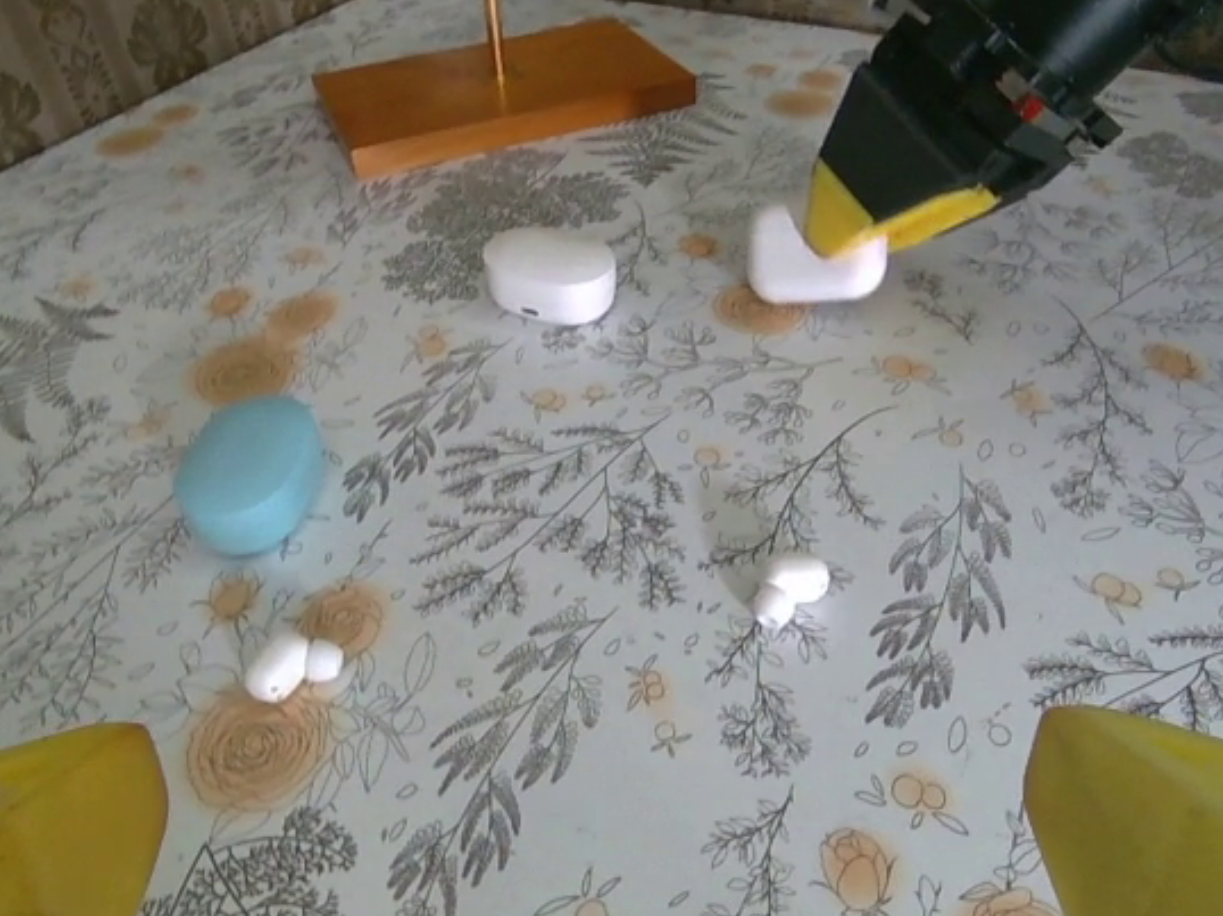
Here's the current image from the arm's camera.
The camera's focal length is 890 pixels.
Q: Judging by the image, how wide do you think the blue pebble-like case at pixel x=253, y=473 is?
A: about 5.8 cm
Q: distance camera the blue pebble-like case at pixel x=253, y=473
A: about 28.9 cm
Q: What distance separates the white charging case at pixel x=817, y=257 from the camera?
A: about 36.6 cm
